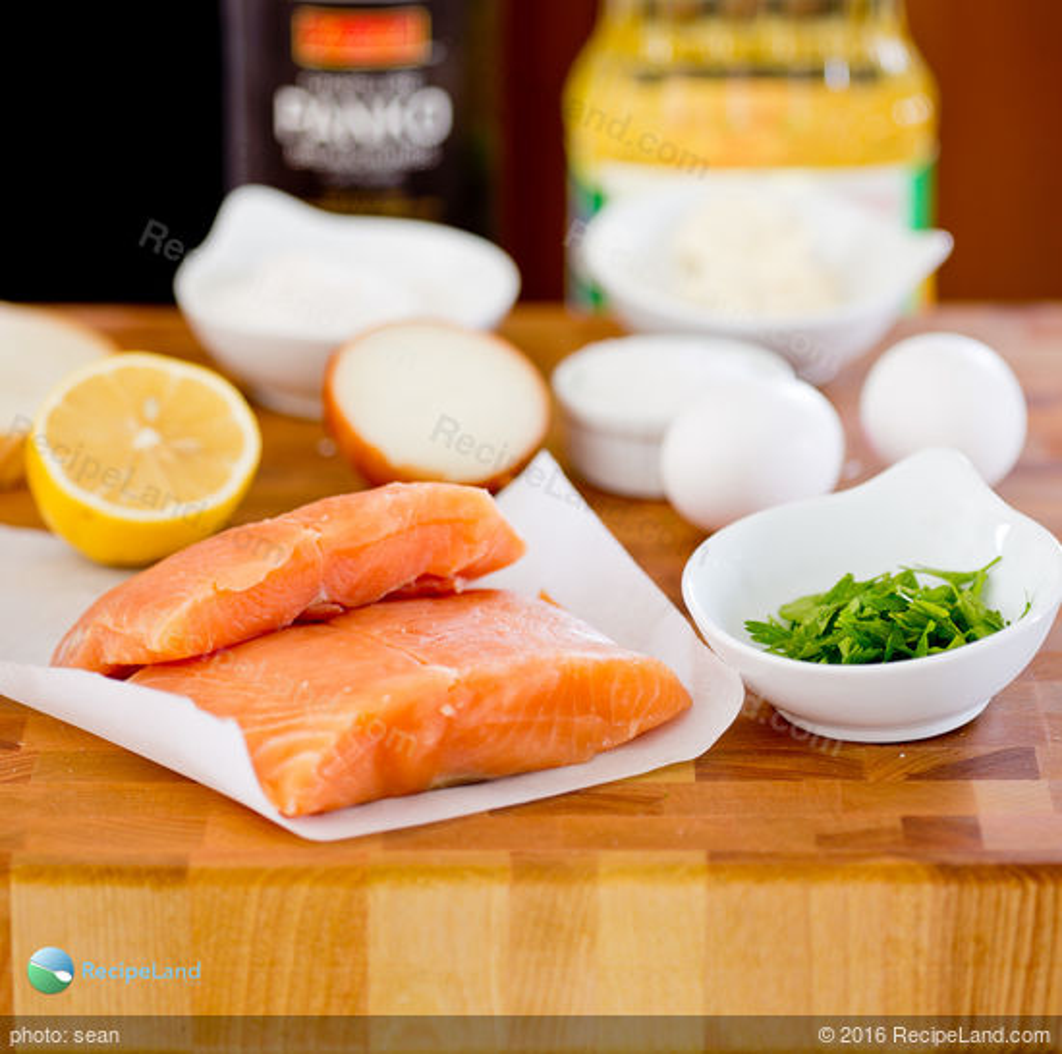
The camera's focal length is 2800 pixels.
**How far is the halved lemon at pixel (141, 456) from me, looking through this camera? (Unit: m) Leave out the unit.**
0.775

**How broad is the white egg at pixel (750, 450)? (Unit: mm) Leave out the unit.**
37

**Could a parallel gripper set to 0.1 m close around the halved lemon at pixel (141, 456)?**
yes

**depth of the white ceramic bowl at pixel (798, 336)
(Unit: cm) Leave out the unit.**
87.5

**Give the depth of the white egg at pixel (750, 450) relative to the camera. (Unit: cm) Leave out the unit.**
77.5

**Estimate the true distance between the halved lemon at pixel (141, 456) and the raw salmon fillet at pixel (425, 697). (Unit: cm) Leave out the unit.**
15.6

